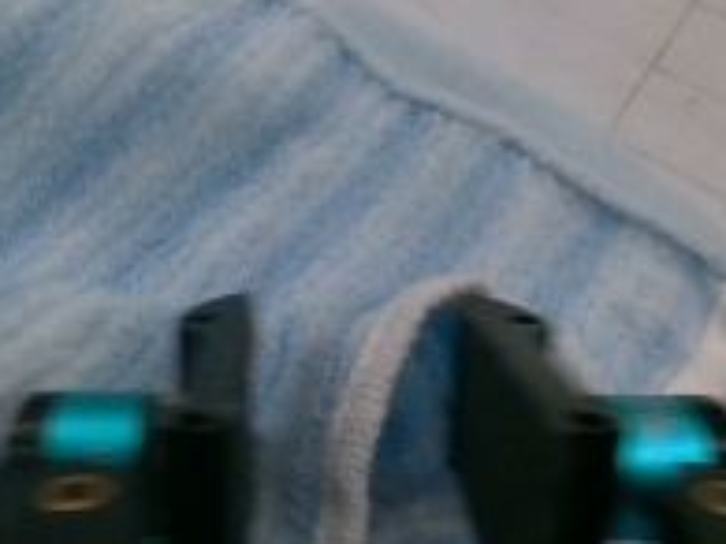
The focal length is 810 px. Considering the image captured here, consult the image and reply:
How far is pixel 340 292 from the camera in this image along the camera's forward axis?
0.116 meters

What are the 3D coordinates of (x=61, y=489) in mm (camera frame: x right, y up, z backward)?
(-27, -19, -68)

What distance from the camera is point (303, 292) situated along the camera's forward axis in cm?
11.6

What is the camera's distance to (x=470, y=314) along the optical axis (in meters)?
0.096

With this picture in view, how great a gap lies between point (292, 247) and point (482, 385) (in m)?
0.043

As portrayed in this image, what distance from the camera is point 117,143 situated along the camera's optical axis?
124 millimetres

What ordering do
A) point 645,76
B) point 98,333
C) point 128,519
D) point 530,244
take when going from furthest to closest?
point 645,76
point 530,244
point 98,333
point 128,519

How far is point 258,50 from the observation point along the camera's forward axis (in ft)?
0.457

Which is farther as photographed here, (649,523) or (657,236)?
(657,236)

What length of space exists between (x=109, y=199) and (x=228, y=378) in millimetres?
52

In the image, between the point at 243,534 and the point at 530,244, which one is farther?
the point at 530,244

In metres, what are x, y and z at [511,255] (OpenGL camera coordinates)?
(0.022, 0.002, -0.125)

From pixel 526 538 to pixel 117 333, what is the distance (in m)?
0.058

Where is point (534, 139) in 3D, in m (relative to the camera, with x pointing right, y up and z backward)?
(0.028, 0.022, -0.140)

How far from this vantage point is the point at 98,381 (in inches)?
3.93

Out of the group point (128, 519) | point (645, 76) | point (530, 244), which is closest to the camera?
point (128, 519)

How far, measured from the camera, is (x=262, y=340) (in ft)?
0.353

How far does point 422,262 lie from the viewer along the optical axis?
123 millimetres

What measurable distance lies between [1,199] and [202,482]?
0.066 meters

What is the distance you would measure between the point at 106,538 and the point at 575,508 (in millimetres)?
41

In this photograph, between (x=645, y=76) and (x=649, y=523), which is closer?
(x=649, y=523)

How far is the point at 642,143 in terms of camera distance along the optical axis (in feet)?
0.505

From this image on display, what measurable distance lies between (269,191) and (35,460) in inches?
2.54
